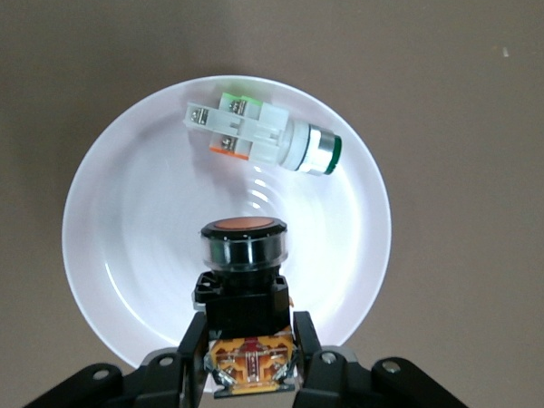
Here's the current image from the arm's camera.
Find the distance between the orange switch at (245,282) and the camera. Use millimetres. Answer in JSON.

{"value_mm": 138}

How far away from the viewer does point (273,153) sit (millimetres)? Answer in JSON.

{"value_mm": 177}

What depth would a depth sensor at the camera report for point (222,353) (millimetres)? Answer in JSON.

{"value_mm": 136}

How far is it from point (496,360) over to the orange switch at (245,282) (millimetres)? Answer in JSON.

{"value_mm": 238}

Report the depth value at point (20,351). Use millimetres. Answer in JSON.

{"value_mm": 207}

